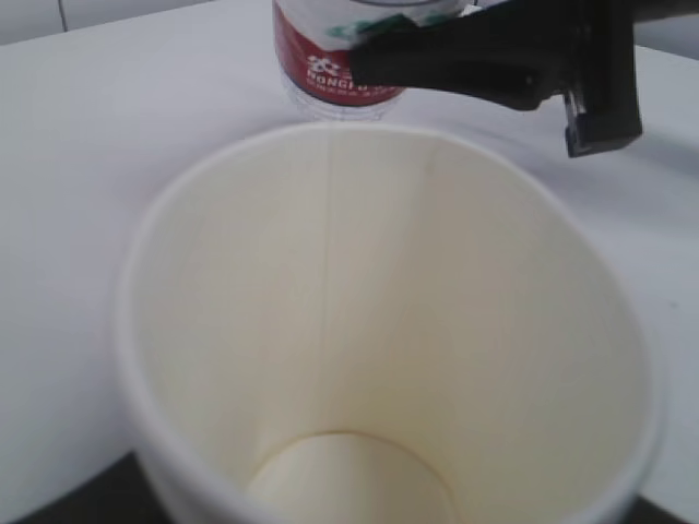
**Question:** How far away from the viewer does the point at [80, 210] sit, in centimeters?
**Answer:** 21.8 centimeters

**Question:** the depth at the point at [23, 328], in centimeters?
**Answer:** 16.6 centimeters

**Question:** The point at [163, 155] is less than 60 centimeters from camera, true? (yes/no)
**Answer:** yes

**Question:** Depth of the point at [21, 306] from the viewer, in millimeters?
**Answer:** 173 millimeters

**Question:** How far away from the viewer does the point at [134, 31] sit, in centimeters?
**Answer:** 40.6 centimeters

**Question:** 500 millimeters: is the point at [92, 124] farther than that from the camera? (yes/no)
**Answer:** no

